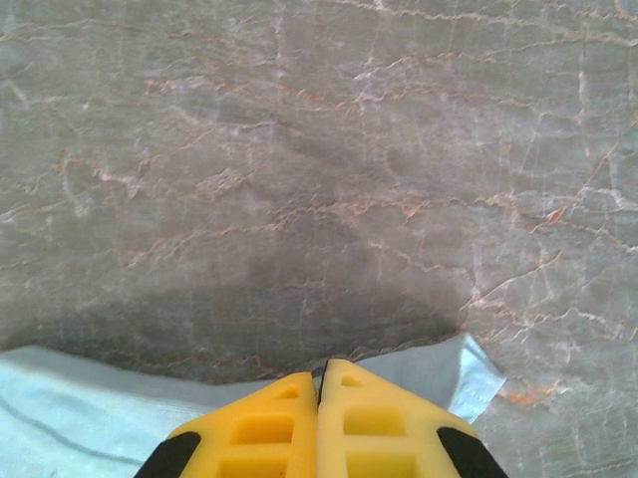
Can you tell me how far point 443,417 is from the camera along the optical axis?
0.066m

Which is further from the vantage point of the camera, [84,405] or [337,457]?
[84,405]

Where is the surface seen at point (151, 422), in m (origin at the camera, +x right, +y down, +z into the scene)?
(-0.070, 0.079, 0.168)

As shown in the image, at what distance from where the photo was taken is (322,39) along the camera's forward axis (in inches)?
6.79

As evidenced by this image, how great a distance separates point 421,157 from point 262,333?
108 millimetres

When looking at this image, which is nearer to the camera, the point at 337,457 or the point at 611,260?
the point at 337,457

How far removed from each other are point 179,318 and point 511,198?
163 millimetres

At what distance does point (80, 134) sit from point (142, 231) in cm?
5.0

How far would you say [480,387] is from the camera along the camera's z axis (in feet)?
0.607

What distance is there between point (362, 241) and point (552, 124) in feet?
0.337

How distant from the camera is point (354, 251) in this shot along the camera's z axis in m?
0.180

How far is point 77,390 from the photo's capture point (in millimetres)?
168

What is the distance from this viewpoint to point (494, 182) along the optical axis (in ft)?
0.590

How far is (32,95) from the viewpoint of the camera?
170mm

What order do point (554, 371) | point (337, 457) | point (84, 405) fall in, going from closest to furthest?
1. point (337, 457)
2. point (84, 405)
3. point (554, 371)

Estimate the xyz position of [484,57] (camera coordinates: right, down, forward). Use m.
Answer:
(0.077, -0.082, 0.175)

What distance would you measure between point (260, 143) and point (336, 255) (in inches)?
2.39

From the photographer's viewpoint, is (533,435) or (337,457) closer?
(337,457)

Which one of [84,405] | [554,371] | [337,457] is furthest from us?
[554,371]

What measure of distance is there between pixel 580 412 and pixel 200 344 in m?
0.186

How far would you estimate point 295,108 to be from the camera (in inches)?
6.87

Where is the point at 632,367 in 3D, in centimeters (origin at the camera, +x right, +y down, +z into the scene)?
(15.4, 6.2, 18.9)

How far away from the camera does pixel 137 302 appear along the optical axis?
17.9cm
